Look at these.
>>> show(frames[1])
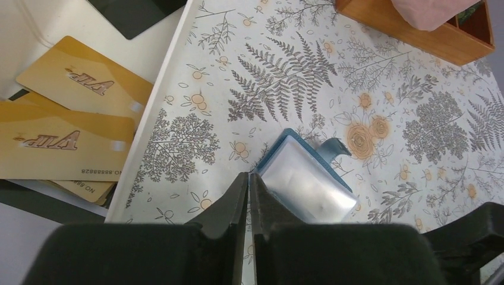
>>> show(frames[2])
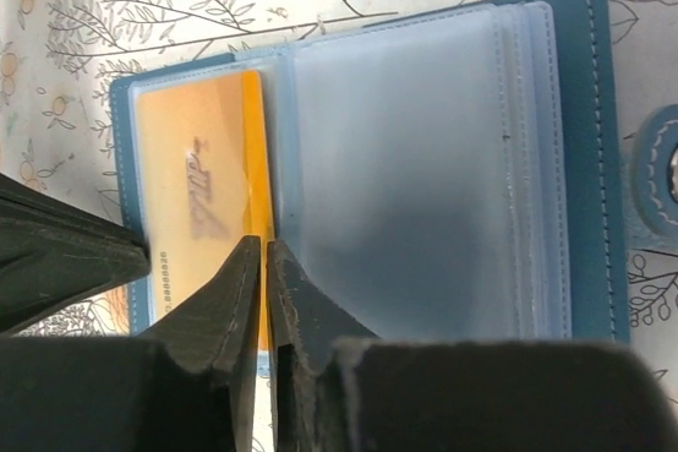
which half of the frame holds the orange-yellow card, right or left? left
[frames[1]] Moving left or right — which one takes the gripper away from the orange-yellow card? right
